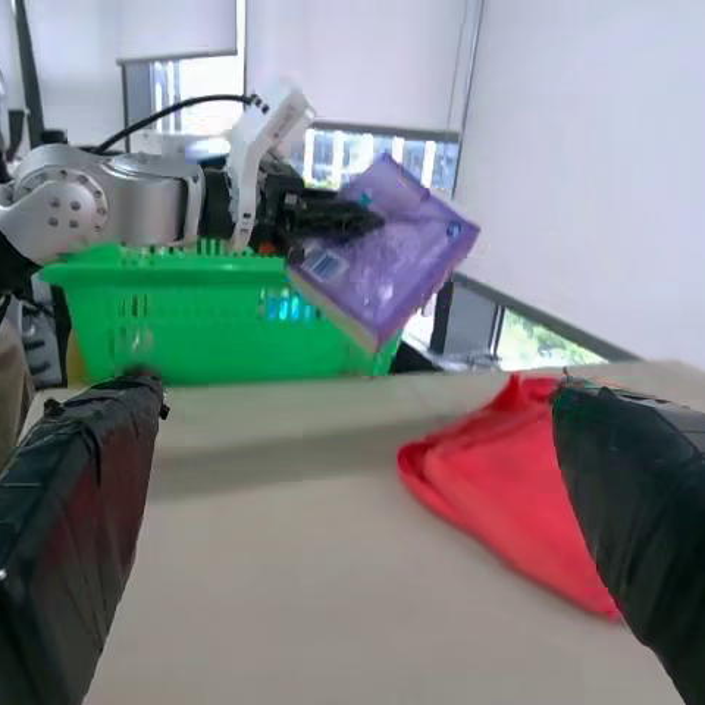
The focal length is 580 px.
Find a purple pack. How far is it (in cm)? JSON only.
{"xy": [389, 247], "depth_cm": 42.9}
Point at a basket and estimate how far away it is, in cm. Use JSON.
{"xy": [185, 310], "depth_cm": 58.6}
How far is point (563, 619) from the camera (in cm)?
33.9
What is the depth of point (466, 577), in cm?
37.0
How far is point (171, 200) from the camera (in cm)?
37.6
